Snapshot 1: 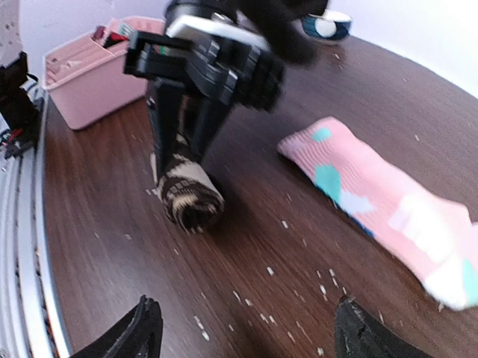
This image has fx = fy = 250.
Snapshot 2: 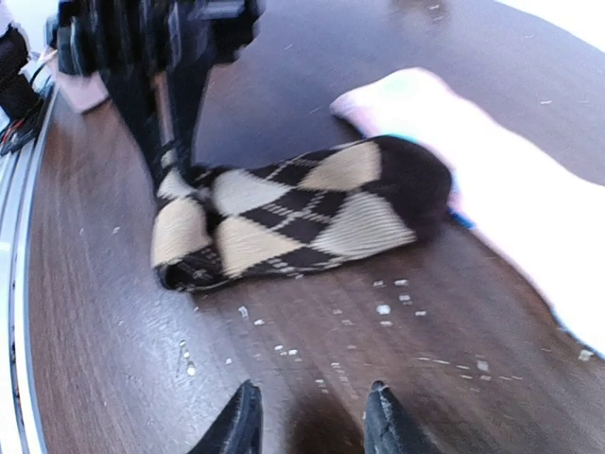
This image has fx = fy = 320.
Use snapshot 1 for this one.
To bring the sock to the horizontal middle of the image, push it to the left.
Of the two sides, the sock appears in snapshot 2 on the right.
